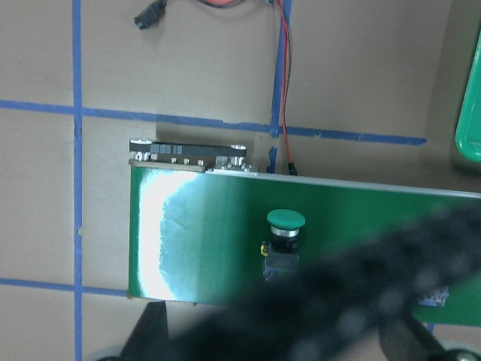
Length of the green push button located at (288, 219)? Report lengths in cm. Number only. 3.9
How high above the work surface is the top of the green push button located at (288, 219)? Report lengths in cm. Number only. 9.6
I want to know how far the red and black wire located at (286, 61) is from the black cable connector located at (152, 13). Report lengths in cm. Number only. 15.8
